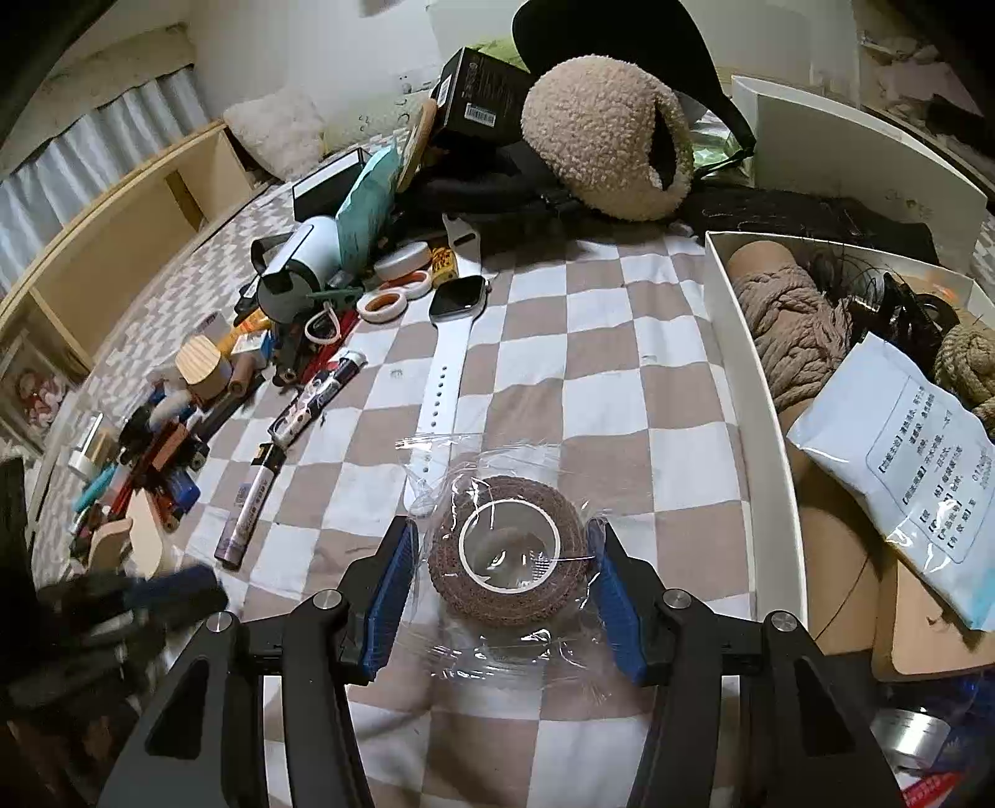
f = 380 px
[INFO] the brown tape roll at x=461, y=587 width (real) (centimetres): 4
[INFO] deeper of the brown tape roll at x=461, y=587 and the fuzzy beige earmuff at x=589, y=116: fuzzy beige earmuff
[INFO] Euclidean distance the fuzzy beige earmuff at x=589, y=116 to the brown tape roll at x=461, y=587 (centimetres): 29
